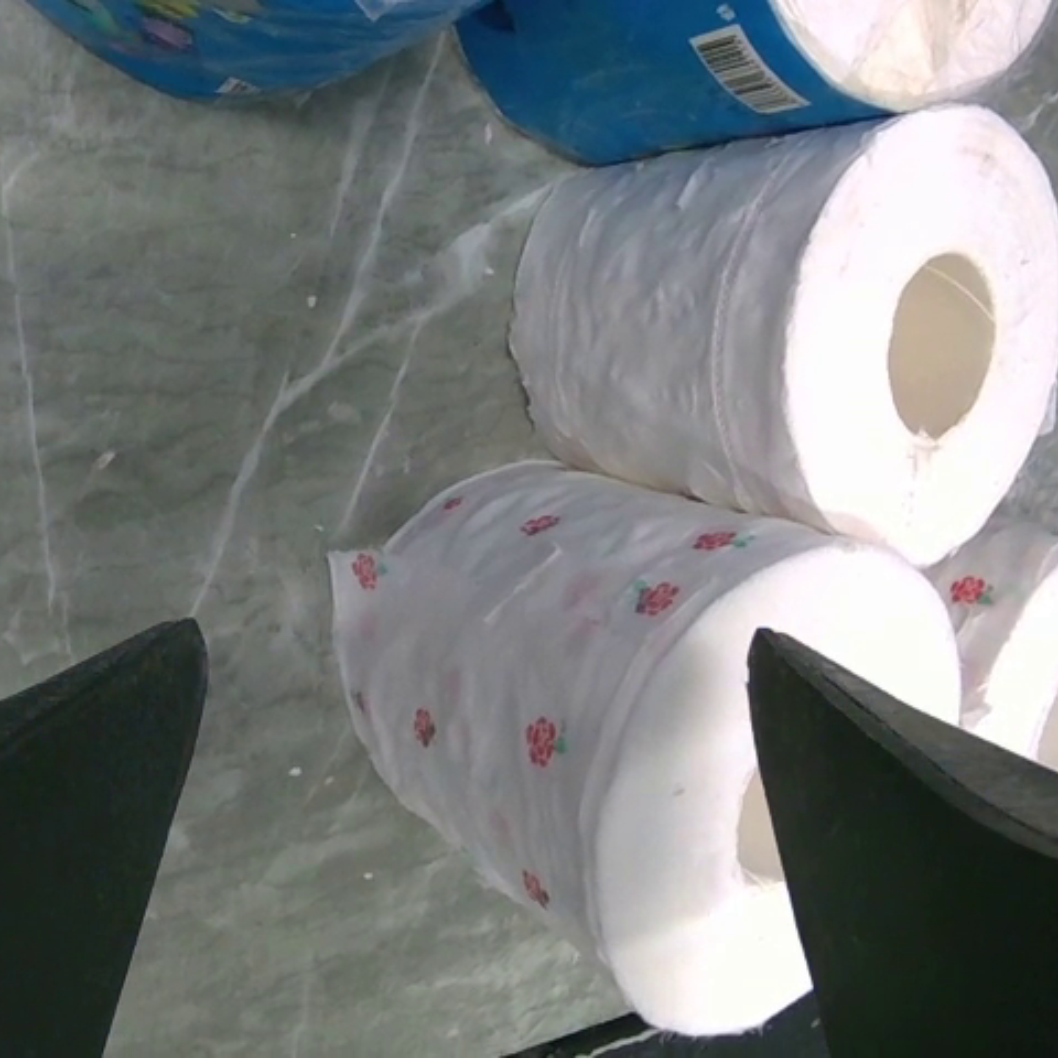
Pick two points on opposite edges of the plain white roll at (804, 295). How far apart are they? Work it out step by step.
Actual size ≈ 14.0 cm
Endpoints: (535, 219), (1057, 367)
Apparent size = √((1057 − 535)² + (367 − 219)²) = 543 px
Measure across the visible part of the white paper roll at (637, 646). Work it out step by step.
Actual size ≈ 9.5 cm
Endpoints: (506, 892), (711, 509)
Apparent size = √((711 − 506)² + (892 − 509)²) = 434 px
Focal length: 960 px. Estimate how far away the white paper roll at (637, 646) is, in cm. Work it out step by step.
Distance = focal length × actual size ÷ apparent size = 960 × 9.5 ÷ 434 = 21.0 cm
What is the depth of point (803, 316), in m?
0.187
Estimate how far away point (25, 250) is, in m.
0.201
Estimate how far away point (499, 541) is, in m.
0.228
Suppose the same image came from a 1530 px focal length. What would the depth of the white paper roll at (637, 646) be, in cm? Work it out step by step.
Distance = focal length × actual size ÷ apparent size = 1530 × 9.5 ÷ 434 = 33.5 cm
